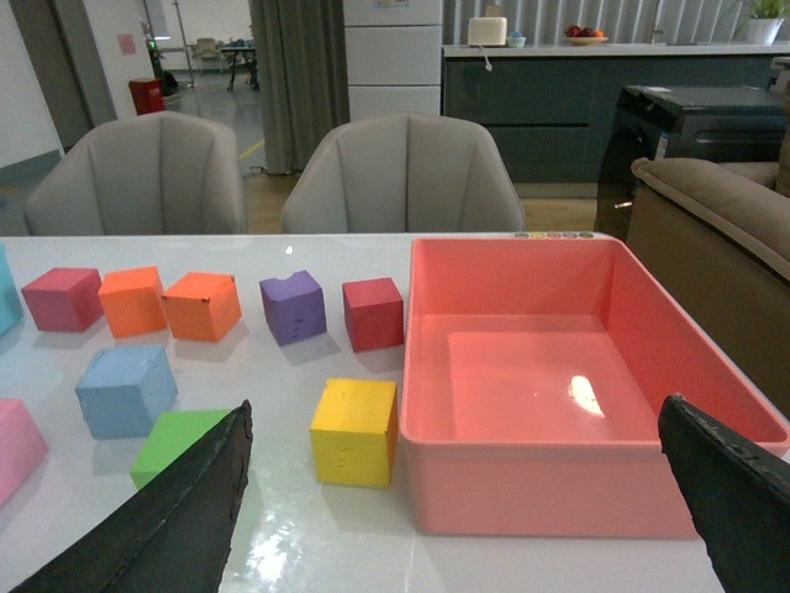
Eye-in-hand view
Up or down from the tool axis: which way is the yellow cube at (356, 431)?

Down.

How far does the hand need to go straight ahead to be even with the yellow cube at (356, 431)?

~196 millimeters.

